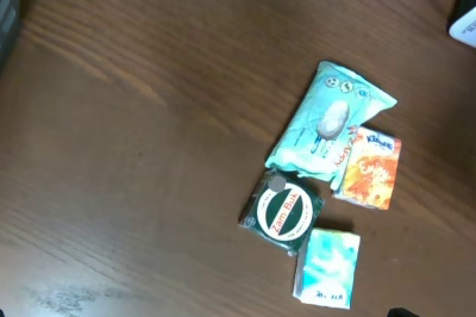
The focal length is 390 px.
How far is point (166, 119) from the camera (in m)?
0.391
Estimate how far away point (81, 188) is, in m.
0.380
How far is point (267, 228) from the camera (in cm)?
37.6
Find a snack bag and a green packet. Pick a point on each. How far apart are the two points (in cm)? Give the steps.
Snack bag: pixel (367, 188), depth: about 38.1 cm
Green packet: pixel (281, 211), depth: about 37.8 cm
Offset in the image plane: about 8.9 cm
Depth offset = 38.1 - 37.8 = 0.3 cm
Straight-line distance = sqrt(offset in the image plane^2 + depth offset^2) = sqrt(8.9^2 + 0.3^2) = 8.9 cm
